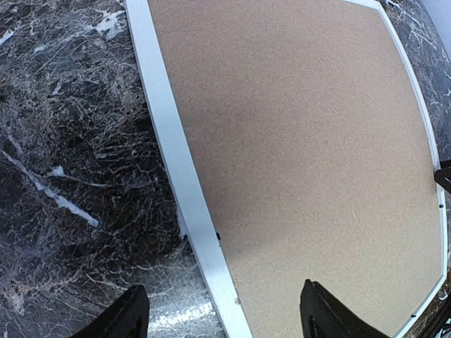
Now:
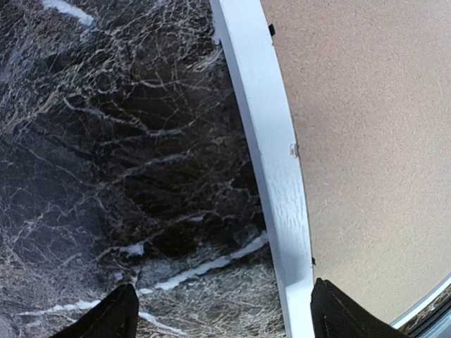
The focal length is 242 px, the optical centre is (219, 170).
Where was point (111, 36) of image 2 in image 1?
[113, 236]
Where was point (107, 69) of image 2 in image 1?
[114, 258]
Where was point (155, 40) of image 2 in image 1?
[142, 240]
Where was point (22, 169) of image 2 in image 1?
[59, 313]
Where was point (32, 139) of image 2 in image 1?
[66, 297]
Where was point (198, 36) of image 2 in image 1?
[169, 235]
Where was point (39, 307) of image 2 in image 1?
out of view
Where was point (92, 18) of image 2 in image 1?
[97, 222]
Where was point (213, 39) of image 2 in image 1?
[179, 236]
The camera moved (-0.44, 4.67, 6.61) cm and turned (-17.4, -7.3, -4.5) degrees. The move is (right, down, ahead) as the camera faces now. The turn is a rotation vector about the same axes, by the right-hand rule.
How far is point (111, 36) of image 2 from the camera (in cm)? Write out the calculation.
In image 1: (113, 236)
Lens distortion: too large to triangulate
Depth ≈ 8.1 cm
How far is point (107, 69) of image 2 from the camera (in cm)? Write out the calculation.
In image 1: (114, 258)
Lens distortion: too large to triangulate
Depth ≈ 8.3 cm
